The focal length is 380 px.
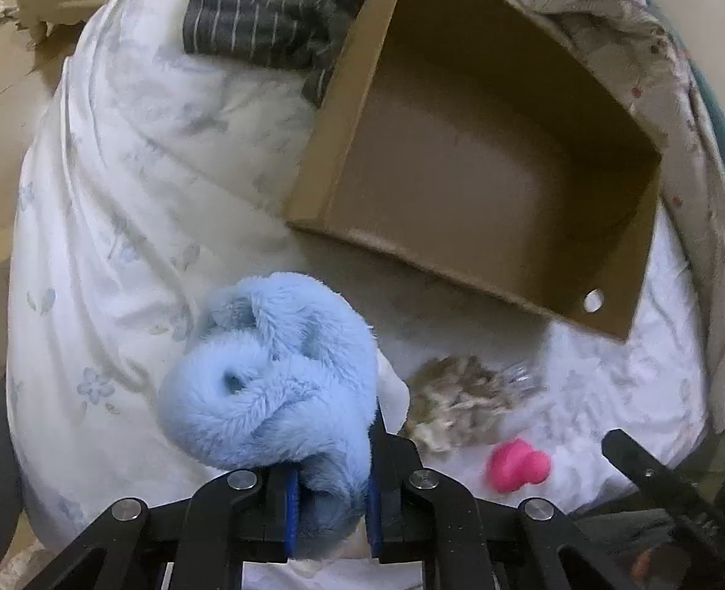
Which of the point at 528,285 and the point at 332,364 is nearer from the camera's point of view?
the point at 332,364

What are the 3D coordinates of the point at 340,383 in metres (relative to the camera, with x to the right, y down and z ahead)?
(-0.005, 0.021, 0.087)

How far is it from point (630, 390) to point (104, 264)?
562 millimetres

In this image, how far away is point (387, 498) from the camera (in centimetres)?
7.1

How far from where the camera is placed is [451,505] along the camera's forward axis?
66 mm

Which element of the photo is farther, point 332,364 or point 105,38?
point 105,38

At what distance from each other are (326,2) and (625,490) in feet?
2.040

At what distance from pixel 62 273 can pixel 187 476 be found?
0.470 feet

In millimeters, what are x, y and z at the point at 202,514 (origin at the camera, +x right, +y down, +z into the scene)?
(-30, 42, 59)

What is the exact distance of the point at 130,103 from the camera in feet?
0.692

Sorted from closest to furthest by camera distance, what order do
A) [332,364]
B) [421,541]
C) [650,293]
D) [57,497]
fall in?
[421,541] < [332,364] < [57,497] < [650,293]

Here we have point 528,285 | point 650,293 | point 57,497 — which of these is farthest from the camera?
point 650,293

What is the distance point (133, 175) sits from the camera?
0.675 ft

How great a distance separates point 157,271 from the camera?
20.5 cm

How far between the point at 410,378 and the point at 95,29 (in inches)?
15.57

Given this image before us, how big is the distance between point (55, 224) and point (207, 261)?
0.107 m

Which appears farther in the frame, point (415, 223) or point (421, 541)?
point (415, 223)

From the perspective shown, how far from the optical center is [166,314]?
203mm

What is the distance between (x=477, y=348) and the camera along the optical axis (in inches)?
11.92

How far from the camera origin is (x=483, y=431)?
26.7 cm

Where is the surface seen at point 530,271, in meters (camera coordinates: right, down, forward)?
(0.161, -0.023, 0.338)

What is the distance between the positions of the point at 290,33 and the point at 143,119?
0.139 meters

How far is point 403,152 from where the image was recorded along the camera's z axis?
27.6cm
